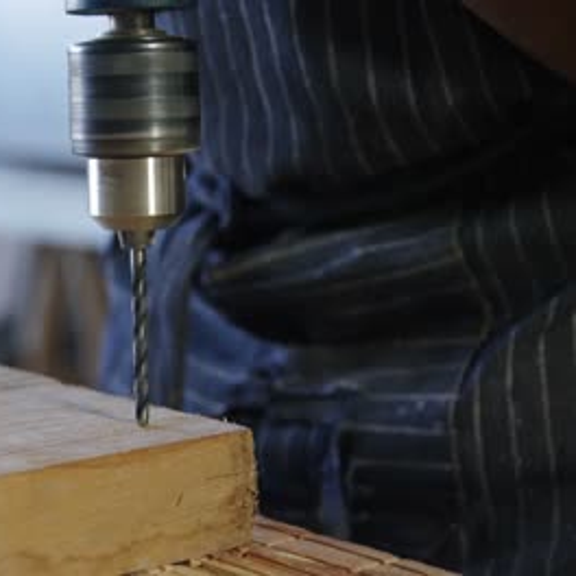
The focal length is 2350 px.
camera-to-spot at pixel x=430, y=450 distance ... 37 in
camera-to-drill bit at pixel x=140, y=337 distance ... 30 in
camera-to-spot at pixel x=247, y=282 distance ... 40 in
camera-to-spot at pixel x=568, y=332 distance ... 35 in
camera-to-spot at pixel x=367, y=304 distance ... 38 in
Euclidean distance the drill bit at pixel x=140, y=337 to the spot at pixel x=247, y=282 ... 10 in
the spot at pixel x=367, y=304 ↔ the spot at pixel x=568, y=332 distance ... 4 in
